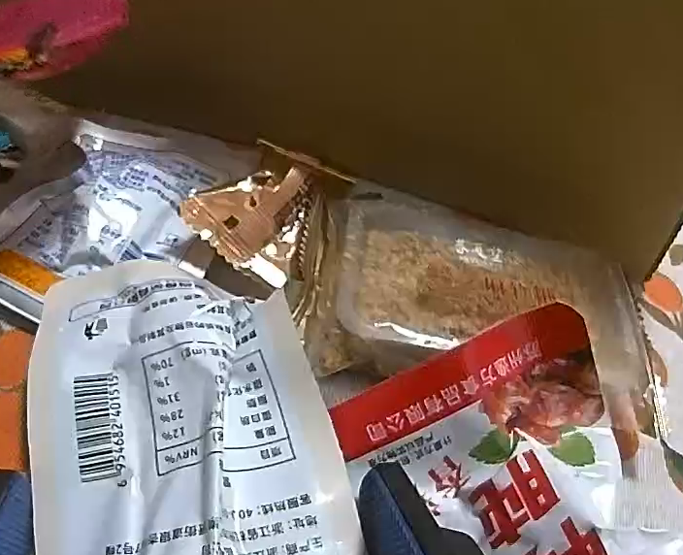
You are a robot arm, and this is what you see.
distance camera the point at (427, 315)
[cm] Number only.
Answer:
14.3
What distance separates the point at (499, 546) from the camera in cm? Number only.
Answer:
11.0
Find the depth of the point at (243, 510). [cm] Number only.
Answer:
10.2
